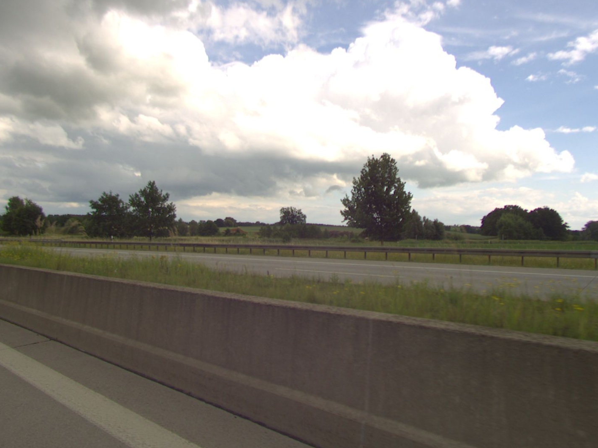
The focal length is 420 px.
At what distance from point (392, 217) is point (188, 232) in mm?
29331

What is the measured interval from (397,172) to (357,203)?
4236 millimetres

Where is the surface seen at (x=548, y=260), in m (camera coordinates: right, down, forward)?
(13.00, 1.83, 22.42)

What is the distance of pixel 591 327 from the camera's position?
7.52 feet

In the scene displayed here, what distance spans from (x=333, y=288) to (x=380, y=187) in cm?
2557

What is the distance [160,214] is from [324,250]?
42364mm

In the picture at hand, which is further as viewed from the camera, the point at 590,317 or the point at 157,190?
the point at 157,190

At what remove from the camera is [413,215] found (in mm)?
36507

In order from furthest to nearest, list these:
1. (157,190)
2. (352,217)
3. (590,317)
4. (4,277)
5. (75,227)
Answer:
(157,190) → (352,217) → (4,277) → (75,227) → (590,317)

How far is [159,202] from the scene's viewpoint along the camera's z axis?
59640mm

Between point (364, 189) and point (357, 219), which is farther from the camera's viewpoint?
point (364, 189)

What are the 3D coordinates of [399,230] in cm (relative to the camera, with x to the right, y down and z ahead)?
(843, 53, 3573)

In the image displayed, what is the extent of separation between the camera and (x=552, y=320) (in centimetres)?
246

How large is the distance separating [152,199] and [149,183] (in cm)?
295

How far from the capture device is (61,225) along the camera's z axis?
687 cm

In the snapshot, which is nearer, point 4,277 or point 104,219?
point 4,277

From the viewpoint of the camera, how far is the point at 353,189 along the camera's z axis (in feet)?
128

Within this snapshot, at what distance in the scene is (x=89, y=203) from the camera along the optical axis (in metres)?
66.8

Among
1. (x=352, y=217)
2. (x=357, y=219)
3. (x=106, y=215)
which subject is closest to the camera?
(x=357, y=219)

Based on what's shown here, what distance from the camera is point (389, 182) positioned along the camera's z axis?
37.4 meters

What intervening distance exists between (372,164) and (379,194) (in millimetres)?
3213

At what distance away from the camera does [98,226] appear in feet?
222

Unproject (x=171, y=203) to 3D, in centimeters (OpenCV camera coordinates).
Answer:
(-1907, -294, 6237)
